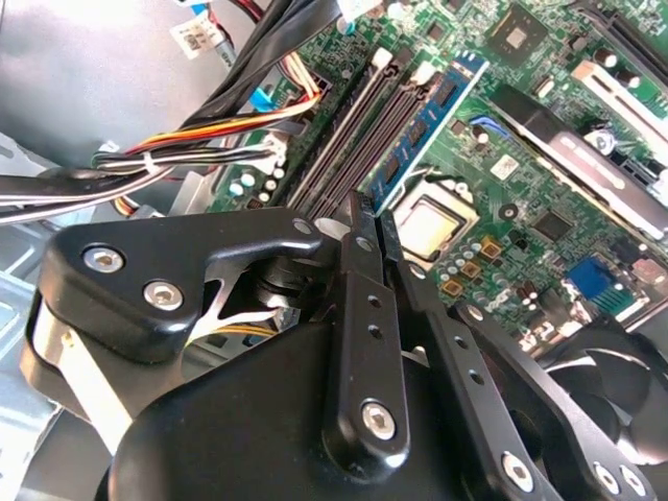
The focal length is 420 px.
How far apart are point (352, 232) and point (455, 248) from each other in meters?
0.153

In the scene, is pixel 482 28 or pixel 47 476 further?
pixel 47 476

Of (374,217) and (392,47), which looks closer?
(374,217)

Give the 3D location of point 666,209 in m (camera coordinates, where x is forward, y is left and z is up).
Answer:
(0.173, -0.141, 0.016)

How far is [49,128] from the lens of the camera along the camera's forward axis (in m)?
0.250

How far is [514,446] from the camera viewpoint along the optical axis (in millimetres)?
72

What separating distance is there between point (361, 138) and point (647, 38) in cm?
14.3

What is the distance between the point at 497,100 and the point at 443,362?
0.138m

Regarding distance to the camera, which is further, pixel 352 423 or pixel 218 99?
pixel 218 99

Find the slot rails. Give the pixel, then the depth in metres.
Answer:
(350, 119), 0.216 metres

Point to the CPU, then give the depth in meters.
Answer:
[433, 223], 0.254 meters

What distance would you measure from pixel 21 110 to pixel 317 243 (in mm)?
236

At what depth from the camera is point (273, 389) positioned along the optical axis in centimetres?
7.1

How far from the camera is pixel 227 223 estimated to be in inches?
4.02

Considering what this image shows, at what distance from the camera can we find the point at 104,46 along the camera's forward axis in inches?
8.90

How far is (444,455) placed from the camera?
73mm

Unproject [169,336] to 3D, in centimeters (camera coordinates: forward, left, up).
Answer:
(7.0, 2.8, -1.5)

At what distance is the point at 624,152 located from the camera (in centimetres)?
22.9

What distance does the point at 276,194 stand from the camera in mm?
244
